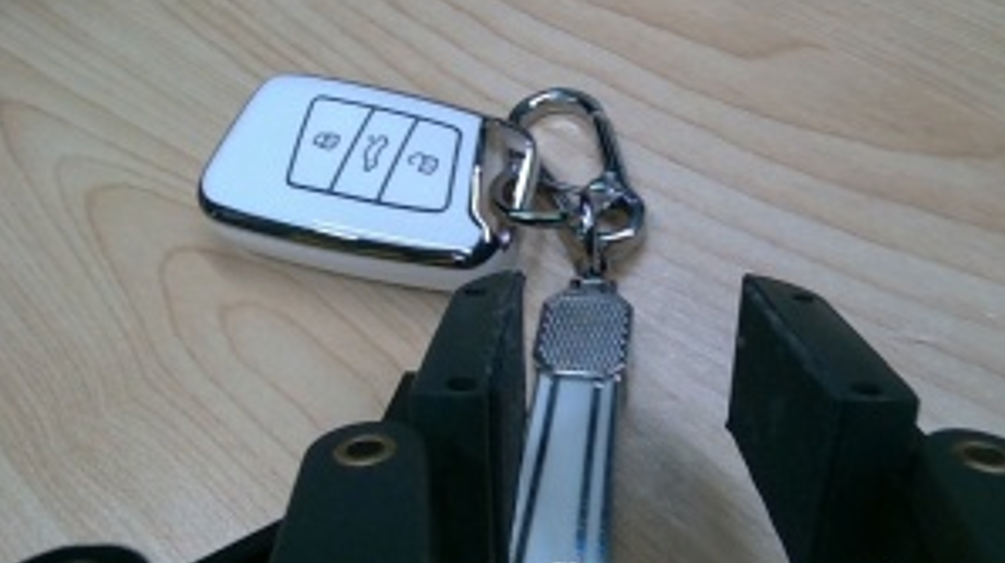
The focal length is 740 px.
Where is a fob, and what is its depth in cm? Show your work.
Location: (355, 170)
Edges: (347, 270), (389, 93)
Apparent size = sqrt((389 - 347)**2 + (270 - 93)**2) = 182 px
Actual size ~ 3.7 cm
Distance from the camera = focal length * actual size / apparent size = 740 * 3.7 / 182 = 15.0 cm
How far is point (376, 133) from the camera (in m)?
0.14
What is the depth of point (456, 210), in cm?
13.1
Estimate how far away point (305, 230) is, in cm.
13.5
